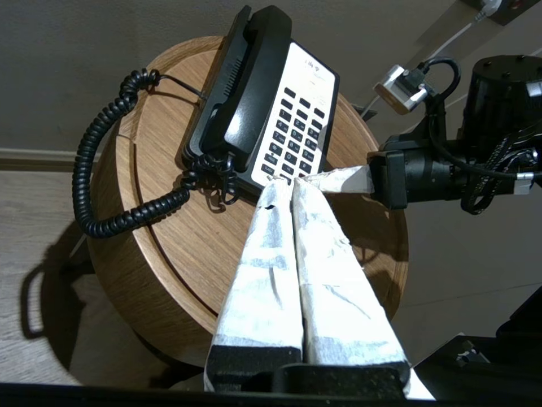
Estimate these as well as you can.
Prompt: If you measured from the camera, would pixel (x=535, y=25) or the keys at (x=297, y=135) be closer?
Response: the keys at (x=297, y=135)

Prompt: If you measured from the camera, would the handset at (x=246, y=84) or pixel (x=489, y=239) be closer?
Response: the handset at (x=246, y=84)

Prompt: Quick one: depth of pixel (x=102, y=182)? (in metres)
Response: 0.339 m

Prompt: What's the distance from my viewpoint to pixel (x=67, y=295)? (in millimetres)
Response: 797 mm

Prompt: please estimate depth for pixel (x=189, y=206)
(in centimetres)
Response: 35.7 cm

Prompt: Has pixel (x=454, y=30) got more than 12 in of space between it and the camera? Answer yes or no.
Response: yes

